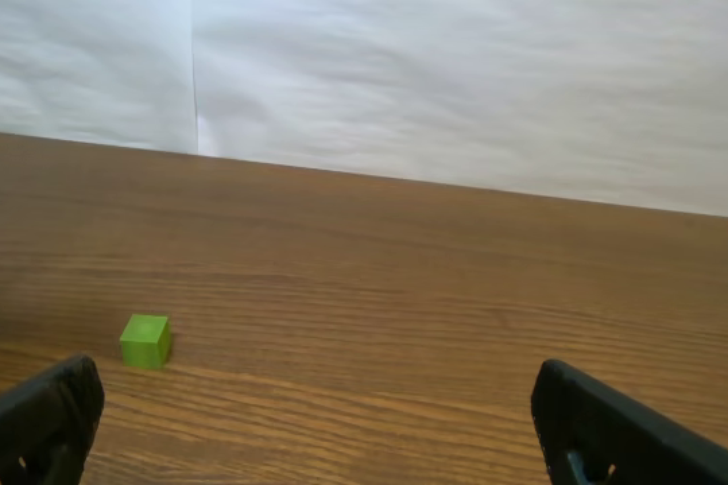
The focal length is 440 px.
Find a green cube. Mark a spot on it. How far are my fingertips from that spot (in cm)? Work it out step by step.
Where the fingertips would meet: pixel (316, 382), depth ≈ 9.9 cm
Green cube: pixel (144, 341), depth ≈ 30.5 cm
Forward = object depth − fingertip depth = 30.5 − 9.9 = 20.6 cm
Right of the fingertips ≈ -11.8 cm
Down from the fingertips ≈ 3.5 cm
Distance = √(forward² + right² + down²) = √(20.6² + (-11.8)² + 3.5²) = 24.0 cm
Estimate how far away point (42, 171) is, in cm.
56.0
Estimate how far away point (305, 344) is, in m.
0.35
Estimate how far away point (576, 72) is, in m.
0.53
